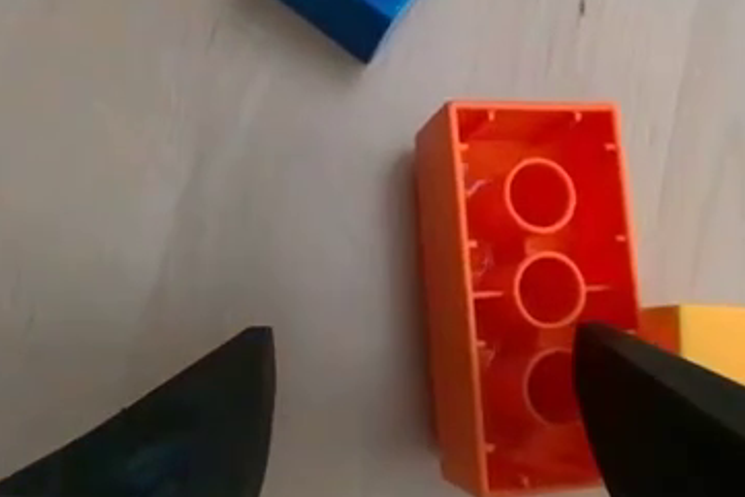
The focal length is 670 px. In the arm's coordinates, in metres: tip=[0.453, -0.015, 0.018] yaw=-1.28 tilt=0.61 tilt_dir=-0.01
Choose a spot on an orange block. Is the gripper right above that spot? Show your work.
Orange block: pixel (533, 295)
Where the gripper would land: (394, 371)
Error right in the picture: about 0.019 m
Error up in the picture: about 0.011 m
Picture right, in the arm's axes = (cos(yaw), sin(yaw)) = (cos(-1.28), sin(-1.28)) = (0.287, -0.958)
Picture up, in the arm's axes = (-sin(yaw), cos(yaw)) = (0.958, 0.287)
Move = error right * picture right + error up * picture up = 0.019 * (0.287, -0.958) + 0.011 * (0.958, 0.287) = (0.016, -0.015) m
Target = tip + move = (0.453, -0.015) + (0.016, -0.015) = (0.469, -0.030) m
Distance to move = sqrt(0.016^2 + (-0.015)^2) = 0.022 m
Lined up (within 0.02 m)? 0.022 >= 0.02, so no
